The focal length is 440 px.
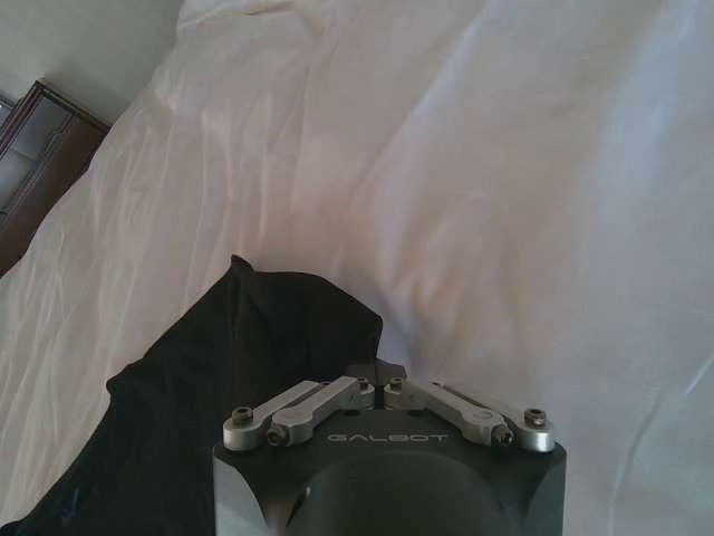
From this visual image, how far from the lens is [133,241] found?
0.61 m

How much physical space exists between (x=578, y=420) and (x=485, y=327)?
2.21 inches

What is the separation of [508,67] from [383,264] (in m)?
0.15

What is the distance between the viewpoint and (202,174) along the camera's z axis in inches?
22.24

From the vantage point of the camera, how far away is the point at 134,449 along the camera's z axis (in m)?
0.36

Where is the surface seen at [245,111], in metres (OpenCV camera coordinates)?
(-0.135, -0.203, 0.550)

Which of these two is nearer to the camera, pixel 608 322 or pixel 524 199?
pixel 608 322

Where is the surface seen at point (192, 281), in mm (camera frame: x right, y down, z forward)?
(-163, 11, 445)

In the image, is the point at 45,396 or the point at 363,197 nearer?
the point at 363,197

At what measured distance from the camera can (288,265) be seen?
0.34 metres

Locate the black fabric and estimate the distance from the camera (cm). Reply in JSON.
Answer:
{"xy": [258, 357], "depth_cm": 28.3}

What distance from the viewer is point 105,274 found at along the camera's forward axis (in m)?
0.63

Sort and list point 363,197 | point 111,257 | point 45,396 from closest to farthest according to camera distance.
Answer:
1. point 363,197
2. point 45,396
3. point 111,257

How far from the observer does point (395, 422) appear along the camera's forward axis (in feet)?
0.45

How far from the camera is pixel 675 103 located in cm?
19.7

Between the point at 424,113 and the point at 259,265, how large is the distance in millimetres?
180

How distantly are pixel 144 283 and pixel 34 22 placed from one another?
3.04 metres

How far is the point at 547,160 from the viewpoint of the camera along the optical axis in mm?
228
